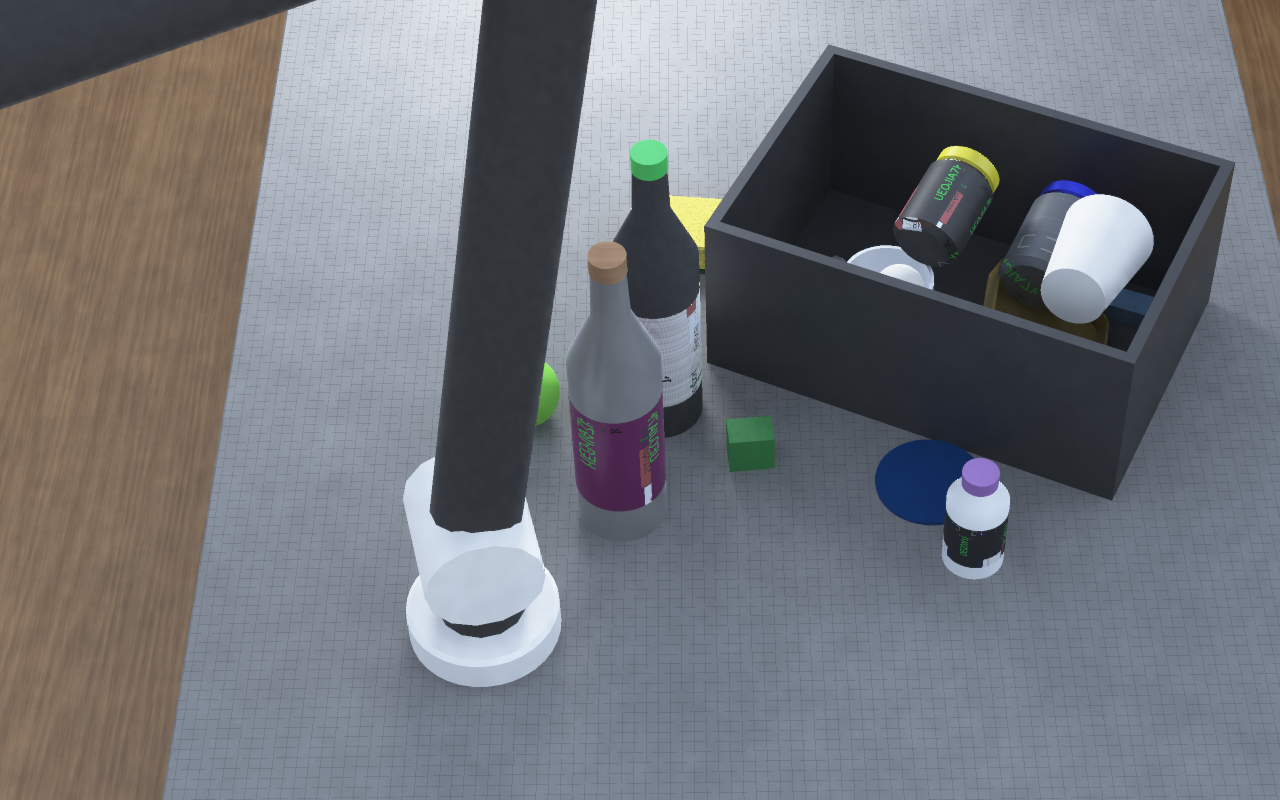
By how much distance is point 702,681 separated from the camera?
200.6cm

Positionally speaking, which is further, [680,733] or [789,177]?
[789,177]

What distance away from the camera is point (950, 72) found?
98.15 inches

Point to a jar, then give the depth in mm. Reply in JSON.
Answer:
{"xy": [946, 206], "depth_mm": 2122}

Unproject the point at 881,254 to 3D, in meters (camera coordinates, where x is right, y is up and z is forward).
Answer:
(0.211, 0.127, 2.187)

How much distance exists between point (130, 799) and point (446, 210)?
0.821 meters

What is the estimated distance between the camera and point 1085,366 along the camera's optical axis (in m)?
2.018

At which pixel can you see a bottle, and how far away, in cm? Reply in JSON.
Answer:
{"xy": [664, 284], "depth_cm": 204.3}

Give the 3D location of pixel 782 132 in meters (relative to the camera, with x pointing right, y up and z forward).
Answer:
(0.125, 0.235, 2.194)

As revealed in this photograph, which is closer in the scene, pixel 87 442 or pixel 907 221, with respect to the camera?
pixel 907 221

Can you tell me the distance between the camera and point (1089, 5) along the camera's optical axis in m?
2.555

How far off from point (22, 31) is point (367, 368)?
79.3cm

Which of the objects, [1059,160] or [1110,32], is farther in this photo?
[1110,32]

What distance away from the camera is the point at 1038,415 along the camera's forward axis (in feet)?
6.841

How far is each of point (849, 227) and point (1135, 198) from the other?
277 mm

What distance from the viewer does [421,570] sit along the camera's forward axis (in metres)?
1.930

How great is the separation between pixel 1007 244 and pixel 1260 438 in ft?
1.019

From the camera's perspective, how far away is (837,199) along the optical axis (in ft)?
7.781

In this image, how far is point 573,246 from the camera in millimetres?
2346
